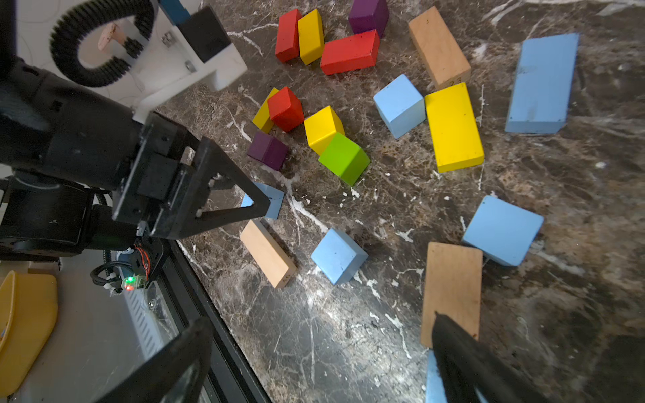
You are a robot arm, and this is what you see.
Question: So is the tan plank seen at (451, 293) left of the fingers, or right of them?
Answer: From what I can see, right.

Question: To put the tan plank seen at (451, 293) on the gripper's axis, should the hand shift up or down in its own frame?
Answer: It's down in the gripper's frame.

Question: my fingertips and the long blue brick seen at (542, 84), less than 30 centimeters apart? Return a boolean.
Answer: True

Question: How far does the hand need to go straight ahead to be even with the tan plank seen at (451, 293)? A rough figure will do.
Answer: 0.04 meters or so.

